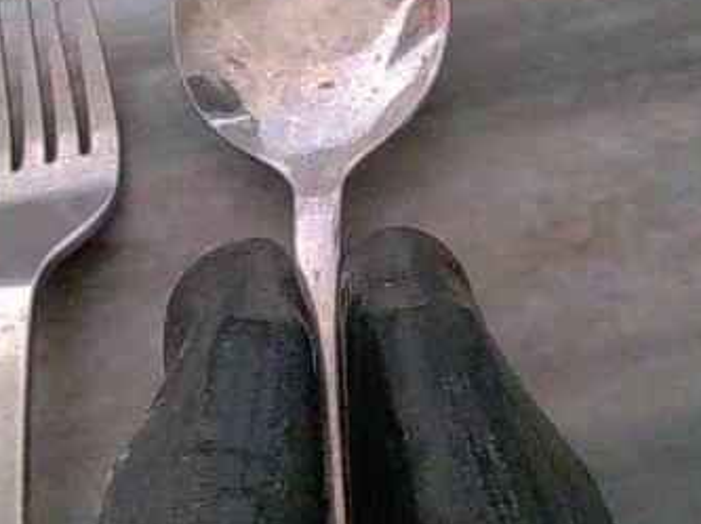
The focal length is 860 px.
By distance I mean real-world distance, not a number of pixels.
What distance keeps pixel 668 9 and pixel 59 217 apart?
89 mm

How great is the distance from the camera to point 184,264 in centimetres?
11.0

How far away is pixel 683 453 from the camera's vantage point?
0.09 m

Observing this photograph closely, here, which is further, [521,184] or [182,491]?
[521,184]

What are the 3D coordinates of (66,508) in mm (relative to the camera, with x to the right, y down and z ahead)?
(-32, 28, 93)

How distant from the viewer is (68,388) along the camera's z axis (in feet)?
0.33

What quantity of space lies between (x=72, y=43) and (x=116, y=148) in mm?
29

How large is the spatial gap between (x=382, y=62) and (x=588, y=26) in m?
0.03

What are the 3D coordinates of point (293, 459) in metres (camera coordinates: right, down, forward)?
(-0.005, 0.015, 0.065)

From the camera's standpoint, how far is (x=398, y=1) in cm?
12.7

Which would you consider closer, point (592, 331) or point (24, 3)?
point (592, 331)

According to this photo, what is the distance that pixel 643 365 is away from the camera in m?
0.09

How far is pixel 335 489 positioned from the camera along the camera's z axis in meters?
0.08

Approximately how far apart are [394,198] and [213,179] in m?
0.03

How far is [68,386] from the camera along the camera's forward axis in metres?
0.10

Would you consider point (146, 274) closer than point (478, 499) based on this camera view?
No

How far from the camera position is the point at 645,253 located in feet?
0.34

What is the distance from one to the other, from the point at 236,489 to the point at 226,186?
0.210 ft

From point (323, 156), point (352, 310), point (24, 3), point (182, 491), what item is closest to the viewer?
point (182, 491)

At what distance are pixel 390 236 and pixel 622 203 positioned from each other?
0.03m

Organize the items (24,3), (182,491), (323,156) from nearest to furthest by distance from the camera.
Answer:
1. (182,491)
2. (323,156)
3. (24,3)

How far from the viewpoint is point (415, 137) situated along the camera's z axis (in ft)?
0.38

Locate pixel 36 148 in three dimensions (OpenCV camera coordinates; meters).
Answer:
(-0.047, -0.017, 0.121)
